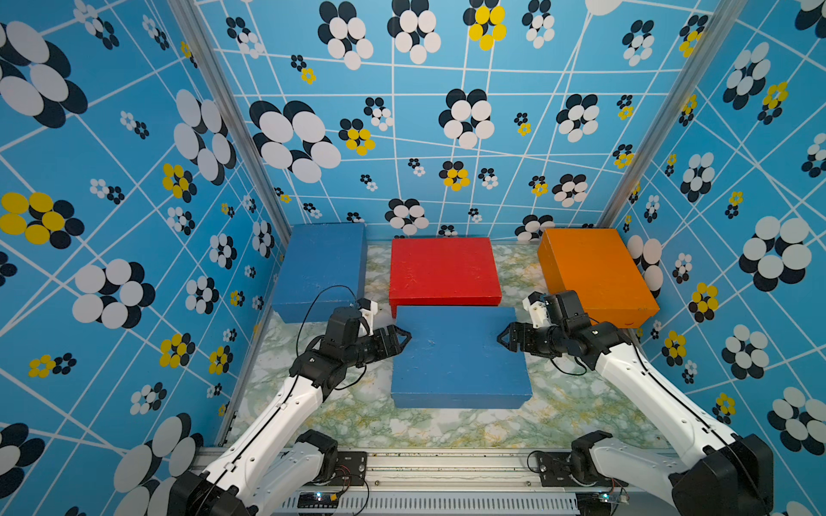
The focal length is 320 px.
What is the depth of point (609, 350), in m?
0.535
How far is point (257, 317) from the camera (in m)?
1.059
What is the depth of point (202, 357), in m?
0.787
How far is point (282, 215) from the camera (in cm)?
114.7
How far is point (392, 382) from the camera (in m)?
0.770
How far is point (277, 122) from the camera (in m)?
0.908
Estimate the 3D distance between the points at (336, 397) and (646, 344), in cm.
94.0
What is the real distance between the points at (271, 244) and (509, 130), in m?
0.883
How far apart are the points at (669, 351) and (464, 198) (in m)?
0.763
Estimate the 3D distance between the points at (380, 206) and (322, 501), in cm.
87.2
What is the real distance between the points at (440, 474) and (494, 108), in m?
0.964
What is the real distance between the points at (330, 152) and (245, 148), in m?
0.242
